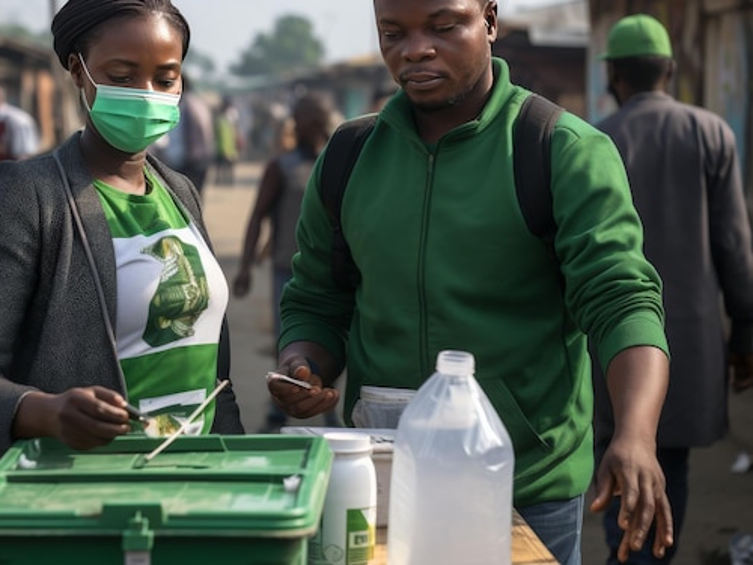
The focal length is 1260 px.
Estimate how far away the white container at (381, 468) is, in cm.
219.3
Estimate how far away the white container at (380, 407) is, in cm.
243.2
